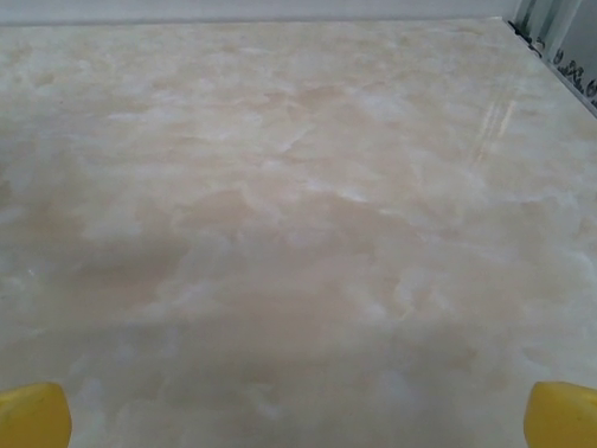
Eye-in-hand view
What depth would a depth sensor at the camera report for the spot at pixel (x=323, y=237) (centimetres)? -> 22.9 cm
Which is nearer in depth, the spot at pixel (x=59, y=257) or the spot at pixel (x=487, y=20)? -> the spot at pixel (x=59, y=257)
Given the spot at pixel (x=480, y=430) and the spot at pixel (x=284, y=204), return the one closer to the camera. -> the spot at pixel (x=480, y=430)
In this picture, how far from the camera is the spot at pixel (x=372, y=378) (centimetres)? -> 18.0 cm
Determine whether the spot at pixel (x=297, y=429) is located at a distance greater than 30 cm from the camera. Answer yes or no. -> no
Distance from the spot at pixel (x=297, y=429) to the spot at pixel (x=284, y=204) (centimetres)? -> 11.5 cm
